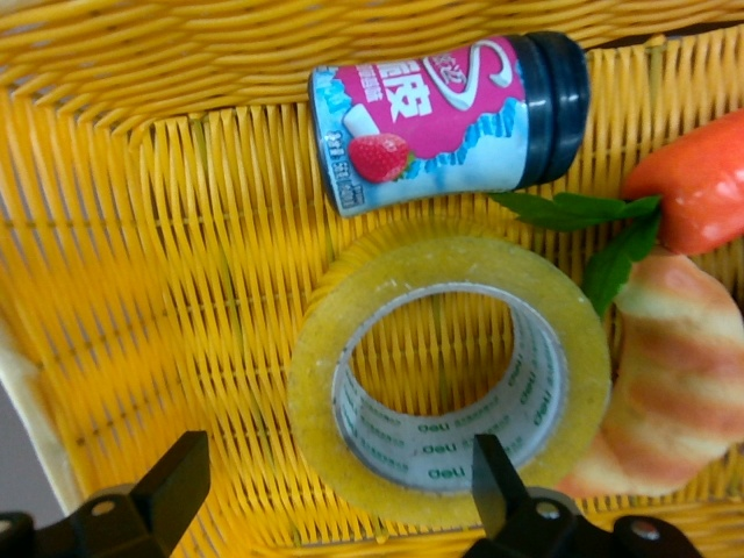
Prompt: Coming at the striped croissant toy at (669, 372) from the same side as the small pink-labelled bottle at (453, 121): is that the left or right in the camera image?
Response: left

Prompt: If the image were mirrored left-to-right, which side would the small pink-labelled bottle at (453, 121) be on relative to the striped croissant toy at (669, 372), right or left?
Response: right

